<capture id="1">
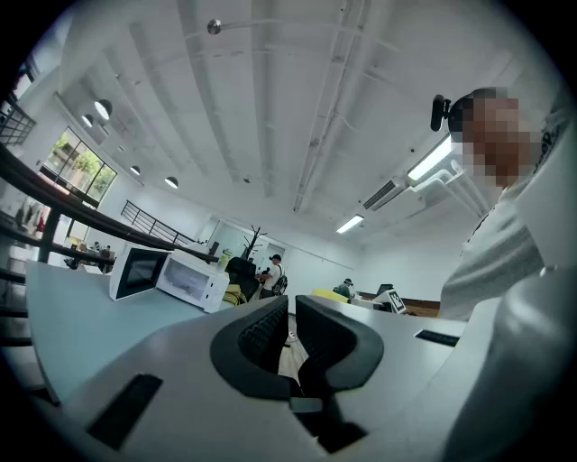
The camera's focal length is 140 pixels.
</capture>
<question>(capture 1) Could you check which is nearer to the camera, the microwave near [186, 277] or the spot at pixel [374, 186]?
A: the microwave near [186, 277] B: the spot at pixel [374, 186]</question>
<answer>A</answer>
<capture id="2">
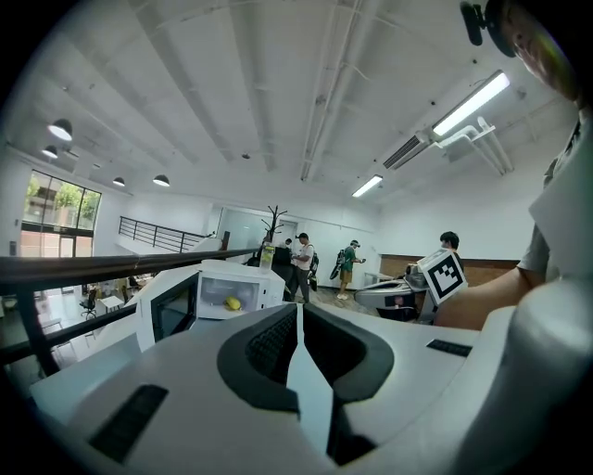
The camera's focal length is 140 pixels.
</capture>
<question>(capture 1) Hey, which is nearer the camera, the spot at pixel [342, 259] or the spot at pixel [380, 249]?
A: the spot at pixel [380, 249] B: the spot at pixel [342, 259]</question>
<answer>A</answer>
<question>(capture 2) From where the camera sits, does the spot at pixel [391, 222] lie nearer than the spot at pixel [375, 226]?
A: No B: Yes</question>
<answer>B</answer>
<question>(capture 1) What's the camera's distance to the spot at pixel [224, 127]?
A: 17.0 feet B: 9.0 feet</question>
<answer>B</answer>
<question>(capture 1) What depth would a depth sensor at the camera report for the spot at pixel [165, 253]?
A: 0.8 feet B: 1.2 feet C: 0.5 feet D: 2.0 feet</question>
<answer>D</answer>
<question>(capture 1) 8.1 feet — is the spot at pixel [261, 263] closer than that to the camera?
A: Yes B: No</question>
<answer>B</answer>
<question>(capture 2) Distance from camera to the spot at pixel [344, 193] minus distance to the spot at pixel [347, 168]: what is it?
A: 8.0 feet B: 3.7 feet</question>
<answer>B</answer>
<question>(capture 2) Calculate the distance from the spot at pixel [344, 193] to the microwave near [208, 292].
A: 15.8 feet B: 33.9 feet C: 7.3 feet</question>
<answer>A</answer>
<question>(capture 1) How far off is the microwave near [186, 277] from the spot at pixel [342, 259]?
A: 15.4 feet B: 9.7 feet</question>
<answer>A</answer>
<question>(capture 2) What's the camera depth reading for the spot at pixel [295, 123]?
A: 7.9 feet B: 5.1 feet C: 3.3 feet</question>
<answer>A</answer>
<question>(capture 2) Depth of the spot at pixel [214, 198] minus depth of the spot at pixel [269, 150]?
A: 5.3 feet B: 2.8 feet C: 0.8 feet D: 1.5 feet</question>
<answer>B</answer>
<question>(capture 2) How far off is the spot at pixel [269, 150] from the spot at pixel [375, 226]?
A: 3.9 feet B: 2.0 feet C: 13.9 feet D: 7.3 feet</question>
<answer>C</answer>
